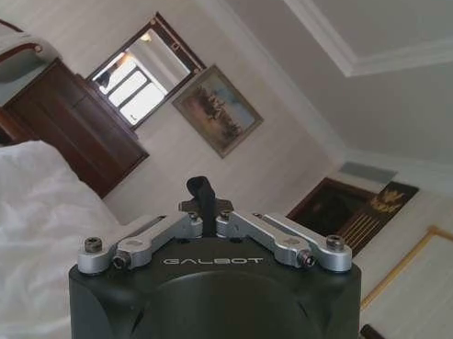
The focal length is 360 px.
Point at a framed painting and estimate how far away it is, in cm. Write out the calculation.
Location: (212, 105)
Edges: (192, 82), (243, 139)
Size in the image = √((243 - 192)² + (139 - 82)²) = 76 px
Real size ≈ 81.0 cm
Depth = focal length · real size / size in the image = 360 · 81.0 / 76 = 383.7 cm
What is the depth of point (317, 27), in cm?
288.1
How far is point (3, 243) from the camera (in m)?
0.745
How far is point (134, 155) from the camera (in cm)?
323.6
